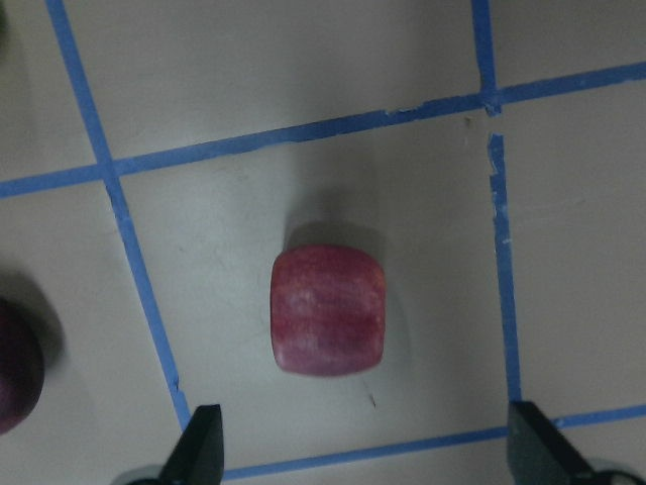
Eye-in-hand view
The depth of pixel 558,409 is 14 in.
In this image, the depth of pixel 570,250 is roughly 12 in.
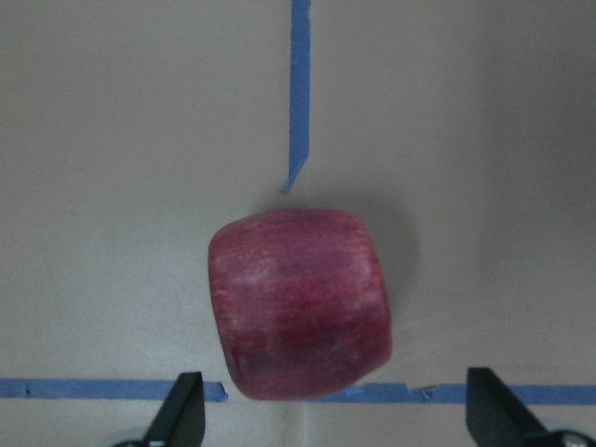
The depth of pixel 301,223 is 6 in.
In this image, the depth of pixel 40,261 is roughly 9 in.
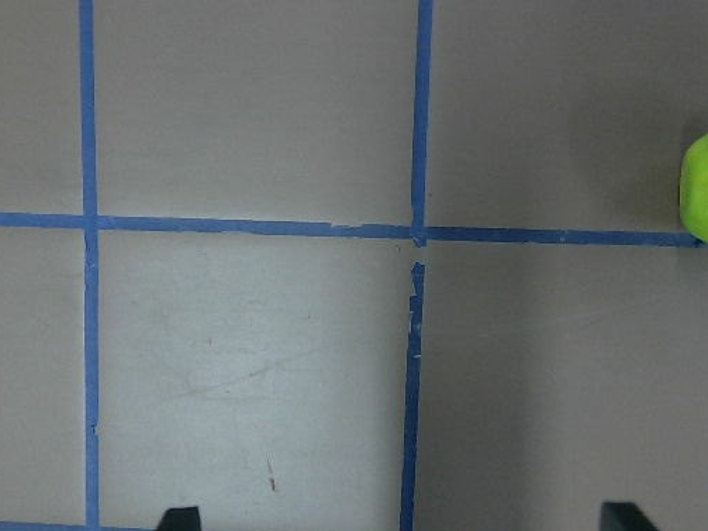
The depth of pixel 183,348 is 19 in.
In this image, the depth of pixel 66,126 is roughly 18 in.
